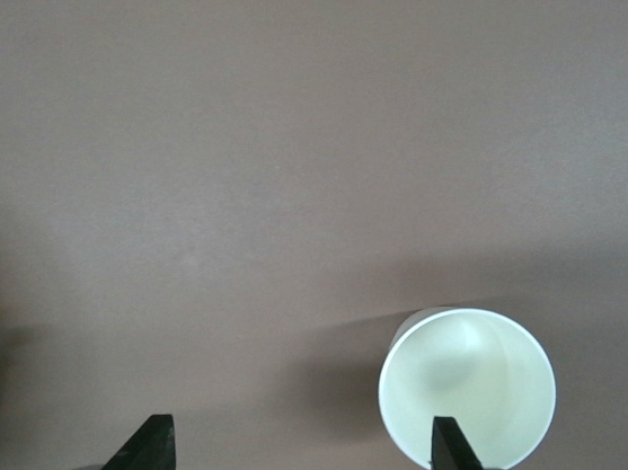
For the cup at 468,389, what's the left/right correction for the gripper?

9.5 centimetres to the right

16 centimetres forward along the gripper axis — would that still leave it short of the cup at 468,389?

nope

